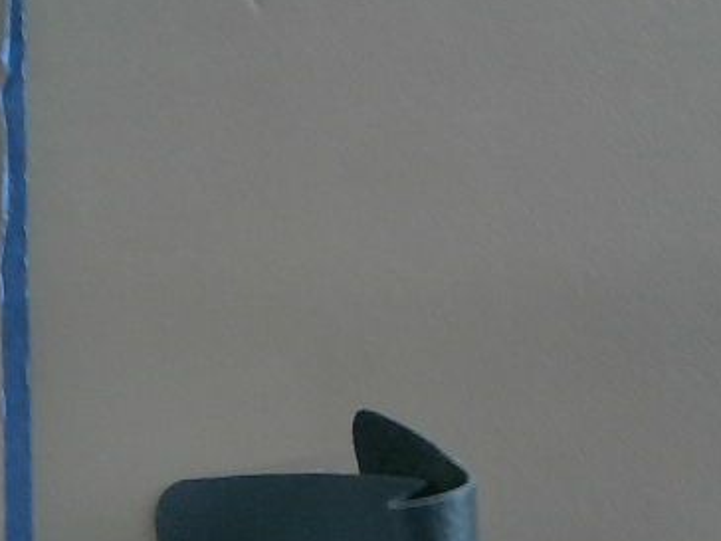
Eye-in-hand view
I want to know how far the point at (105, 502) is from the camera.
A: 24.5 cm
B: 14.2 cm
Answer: A: 24.5 cm
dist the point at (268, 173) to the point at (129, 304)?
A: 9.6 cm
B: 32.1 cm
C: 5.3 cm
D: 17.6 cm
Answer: C: 5.3 cm
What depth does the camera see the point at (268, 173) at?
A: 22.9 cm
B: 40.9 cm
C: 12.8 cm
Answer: A: 22.9 cm
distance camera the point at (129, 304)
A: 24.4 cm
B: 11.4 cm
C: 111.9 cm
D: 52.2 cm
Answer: A: 24.4 cm
